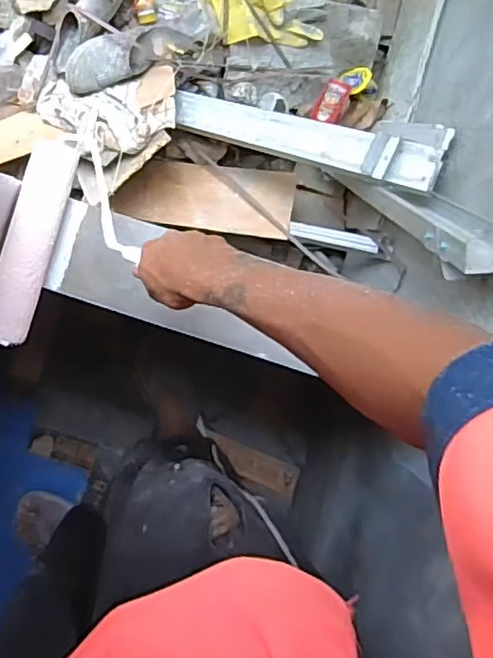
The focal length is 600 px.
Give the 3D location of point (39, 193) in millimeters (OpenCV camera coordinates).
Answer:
(-240, -154, 658)

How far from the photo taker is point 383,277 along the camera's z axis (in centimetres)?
120.8

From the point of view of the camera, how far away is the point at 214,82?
1.302 metres

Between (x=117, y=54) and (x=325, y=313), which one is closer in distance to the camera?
(x=325, y=313)

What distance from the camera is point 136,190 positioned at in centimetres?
129.6

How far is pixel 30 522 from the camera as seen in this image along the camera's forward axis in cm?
131.8

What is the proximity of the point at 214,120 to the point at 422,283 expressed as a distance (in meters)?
0.496

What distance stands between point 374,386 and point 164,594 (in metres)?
0.225

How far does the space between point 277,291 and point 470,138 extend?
2.378ft

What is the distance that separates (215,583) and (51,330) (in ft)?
2.959

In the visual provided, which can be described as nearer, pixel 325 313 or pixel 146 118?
pixel 325 313

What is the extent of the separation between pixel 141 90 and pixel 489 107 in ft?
2.164

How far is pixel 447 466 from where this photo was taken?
267 mm

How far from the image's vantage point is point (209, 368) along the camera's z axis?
4.355 feet

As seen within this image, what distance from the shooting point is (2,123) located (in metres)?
1.289

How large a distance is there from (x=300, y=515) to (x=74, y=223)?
2.701ft

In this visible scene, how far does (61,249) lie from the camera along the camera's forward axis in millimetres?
720

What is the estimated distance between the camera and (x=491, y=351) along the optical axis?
0.879 ft

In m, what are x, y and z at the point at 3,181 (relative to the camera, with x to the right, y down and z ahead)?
(-0.269, -0.160, 0.620)

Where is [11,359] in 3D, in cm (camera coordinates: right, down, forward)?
(-49.6, 6.3, 126.3)
